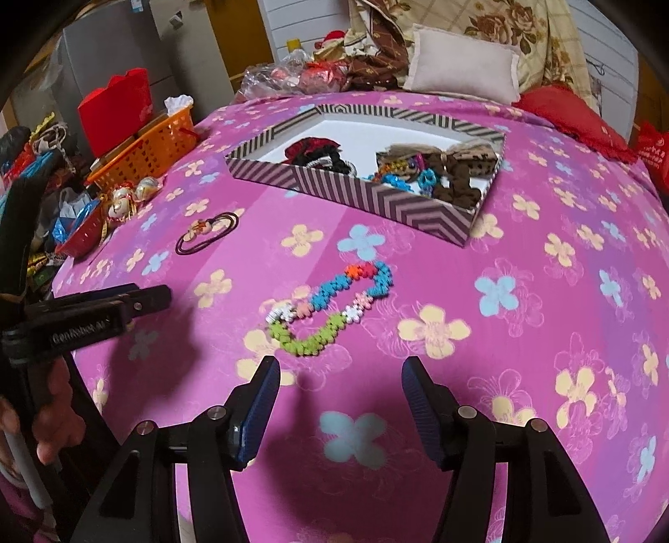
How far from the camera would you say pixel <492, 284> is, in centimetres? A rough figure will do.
Estimated at 17 centimetres.
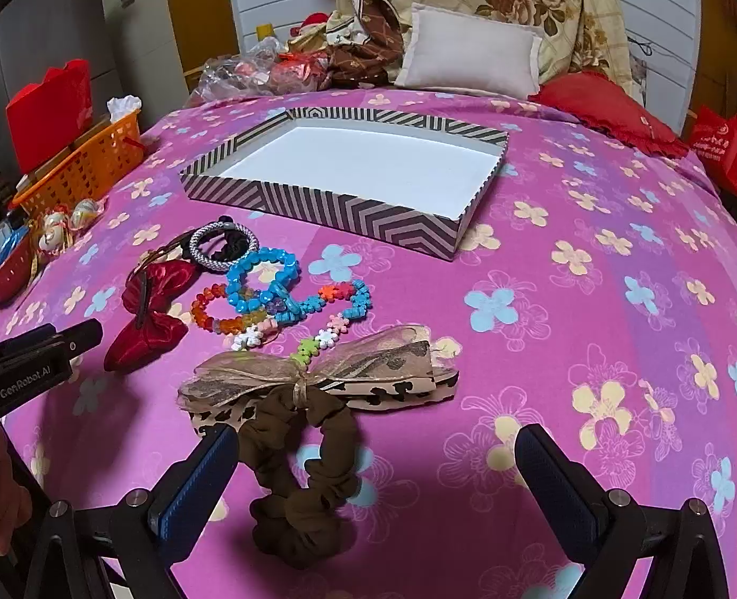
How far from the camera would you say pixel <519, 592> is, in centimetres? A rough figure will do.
Estimated at 9 centimetres.
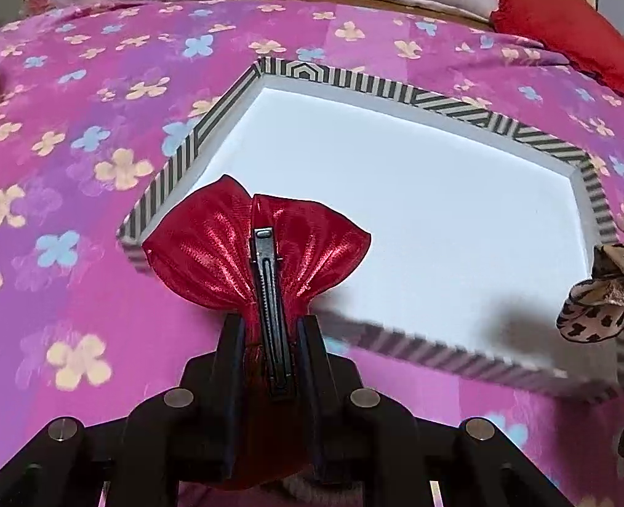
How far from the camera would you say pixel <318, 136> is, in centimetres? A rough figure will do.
Estimated at 30 centimetres.
